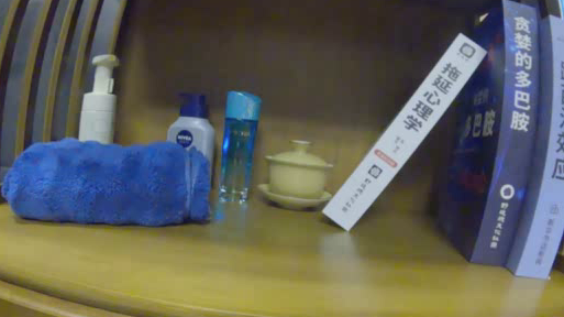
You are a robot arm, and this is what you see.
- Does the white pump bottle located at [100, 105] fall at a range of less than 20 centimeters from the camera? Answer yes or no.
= No
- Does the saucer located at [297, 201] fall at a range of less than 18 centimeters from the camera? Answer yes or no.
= No
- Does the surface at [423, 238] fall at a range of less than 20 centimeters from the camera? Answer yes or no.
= No
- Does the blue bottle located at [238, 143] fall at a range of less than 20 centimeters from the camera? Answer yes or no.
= No
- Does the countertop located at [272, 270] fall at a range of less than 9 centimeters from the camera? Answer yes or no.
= No
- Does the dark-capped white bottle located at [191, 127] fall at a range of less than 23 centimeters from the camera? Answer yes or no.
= No
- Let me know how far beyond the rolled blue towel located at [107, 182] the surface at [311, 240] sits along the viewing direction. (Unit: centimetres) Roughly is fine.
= 4
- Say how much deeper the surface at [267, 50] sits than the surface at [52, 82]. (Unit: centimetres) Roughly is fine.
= 15
